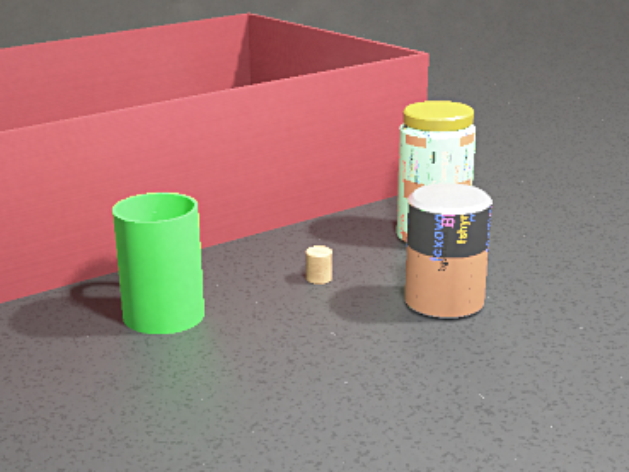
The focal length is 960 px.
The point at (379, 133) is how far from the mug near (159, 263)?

408 millimetres

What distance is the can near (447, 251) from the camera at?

867 millimetres

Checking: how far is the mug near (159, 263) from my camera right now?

846 millimetres

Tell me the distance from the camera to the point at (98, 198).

963 millimetres

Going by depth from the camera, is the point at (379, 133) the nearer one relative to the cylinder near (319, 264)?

No

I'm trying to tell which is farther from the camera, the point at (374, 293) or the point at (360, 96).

The point at (360, 96)

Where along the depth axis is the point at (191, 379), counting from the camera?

798 millimetres

